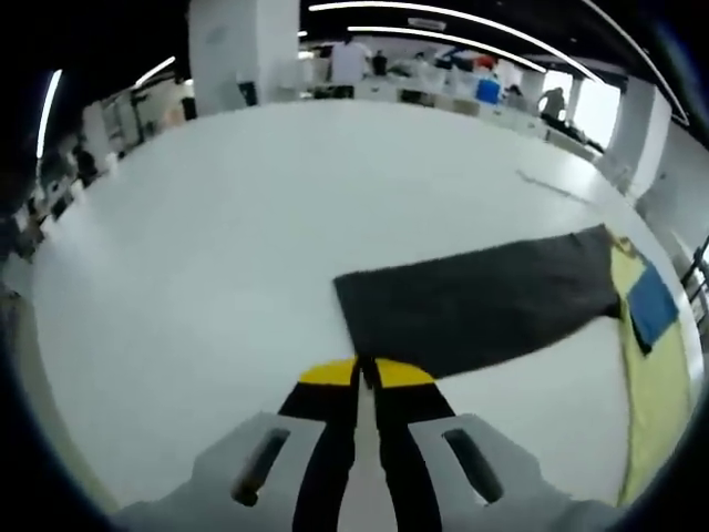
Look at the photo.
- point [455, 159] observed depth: 36.6 cm.
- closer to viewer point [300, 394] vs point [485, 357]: Point [300, 394].
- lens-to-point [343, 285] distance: 17.0 cm.
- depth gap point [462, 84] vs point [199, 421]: 153.2 cm.
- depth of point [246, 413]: 10.4 cm.
